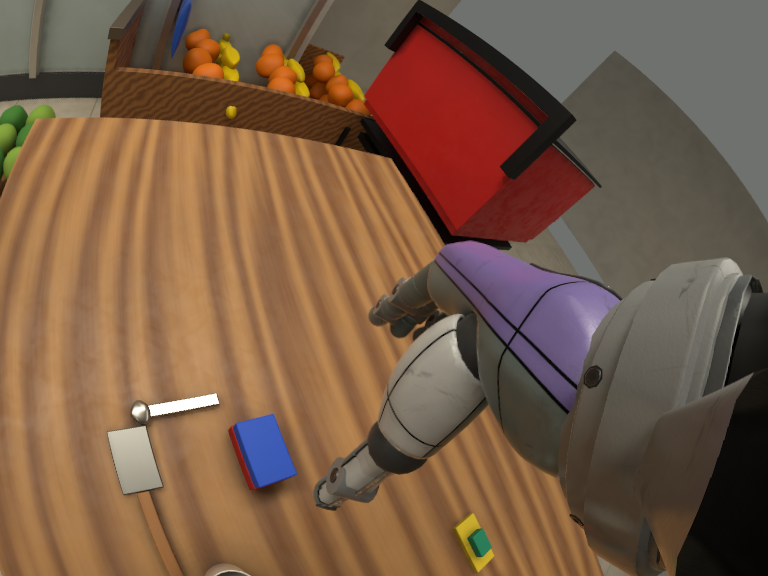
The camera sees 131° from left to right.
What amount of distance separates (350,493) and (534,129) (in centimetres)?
111.7

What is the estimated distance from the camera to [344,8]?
2.511 m

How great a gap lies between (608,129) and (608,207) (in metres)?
1.527

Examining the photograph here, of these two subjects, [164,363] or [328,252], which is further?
[328,252]

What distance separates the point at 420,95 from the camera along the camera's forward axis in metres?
1.254

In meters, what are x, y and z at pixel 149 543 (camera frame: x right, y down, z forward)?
(-0.253, 0.276, 0.222)

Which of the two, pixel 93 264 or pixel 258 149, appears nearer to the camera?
pixel 93 264

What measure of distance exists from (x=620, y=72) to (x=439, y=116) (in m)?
6.371

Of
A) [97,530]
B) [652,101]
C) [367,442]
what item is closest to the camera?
[367,442]

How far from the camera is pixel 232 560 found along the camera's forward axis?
0.863 ft

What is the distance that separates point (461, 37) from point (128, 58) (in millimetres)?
1688

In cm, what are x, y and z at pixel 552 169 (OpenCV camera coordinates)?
(61.3, -43.1, 106.2)

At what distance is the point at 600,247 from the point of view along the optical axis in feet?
17.321

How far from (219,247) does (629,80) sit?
23.919 ft

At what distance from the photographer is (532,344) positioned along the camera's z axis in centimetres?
6.4

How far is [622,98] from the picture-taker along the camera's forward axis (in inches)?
175.77

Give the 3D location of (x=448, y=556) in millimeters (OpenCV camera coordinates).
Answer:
(101, 419, 398)

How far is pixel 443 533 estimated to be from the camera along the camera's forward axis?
421 mm

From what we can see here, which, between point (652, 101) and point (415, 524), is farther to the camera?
point (652, 101)

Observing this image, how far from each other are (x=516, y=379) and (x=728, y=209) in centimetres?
669.7

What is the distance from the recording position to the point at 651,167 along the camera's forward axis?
14.218ft

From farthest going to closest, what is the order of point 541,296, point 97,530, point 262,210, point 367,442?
1. point 262,210
2. point 97,530
3. point 367,442
4. point 541,296

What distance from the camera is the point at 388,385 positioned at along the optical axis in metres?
0.101
